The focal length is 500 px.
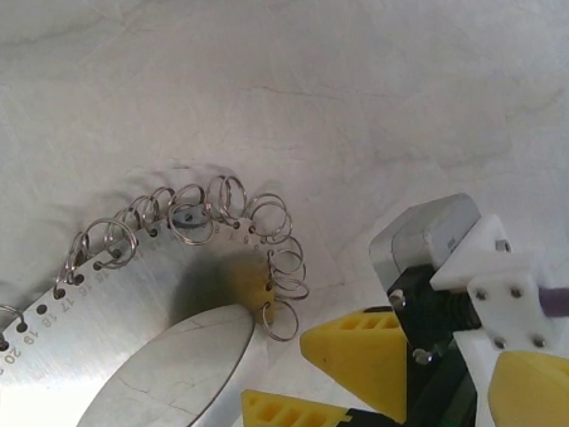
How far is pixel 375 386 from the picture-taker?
0.241 m

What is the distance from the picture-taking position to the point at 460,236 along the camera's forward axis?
0.162 meters

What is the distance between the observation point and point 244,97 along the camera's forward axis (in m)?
0.257

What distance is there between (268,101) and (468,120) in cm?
17.9

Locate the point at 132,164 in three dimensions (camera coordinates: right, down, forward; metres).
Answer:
(-0.070, -0.023, 0.222)

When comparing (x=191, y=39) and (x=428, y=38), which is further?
(x=428, y=38)

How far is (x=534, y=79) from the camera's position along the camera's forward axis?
426 mm

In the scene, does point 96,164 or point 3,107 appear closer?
point 3,107

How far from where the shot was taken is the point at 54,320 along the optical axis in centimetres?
20.5

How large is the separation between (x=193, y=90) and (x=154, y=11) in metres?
0.041

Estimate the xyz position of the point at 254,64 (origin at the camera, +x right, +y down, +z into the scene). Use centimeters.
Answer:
(-1.6, -7.9, 26.0)

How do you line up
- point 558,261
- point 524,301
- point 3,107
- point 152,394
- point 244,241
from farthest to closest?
point 558,261 > point 244,241 > point 152,394 > point 3,107 > point 524,301

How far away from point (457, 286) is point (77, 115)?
0.539 ft

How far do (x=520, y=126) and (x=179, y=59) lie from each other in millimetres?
302

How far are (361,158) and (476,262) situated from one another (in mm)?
173

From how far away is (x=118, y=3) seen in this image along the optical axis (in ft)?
0.702

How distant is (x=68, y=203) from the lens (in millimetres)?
206

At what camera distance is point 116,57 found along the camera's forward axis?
0.215m

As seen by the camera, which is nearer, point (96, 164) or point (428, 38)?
point (96, 164)

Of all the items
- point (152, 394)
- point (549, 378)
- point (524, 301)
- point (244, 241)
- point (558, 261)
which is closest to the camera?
point (549, 378)

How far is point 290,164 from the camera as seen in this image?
276mm

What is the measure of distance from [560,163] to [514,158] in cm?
7.5

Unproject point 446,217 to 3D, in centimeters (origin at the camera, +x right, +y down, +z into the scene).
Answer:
(5.0, 0.1, 16.1)
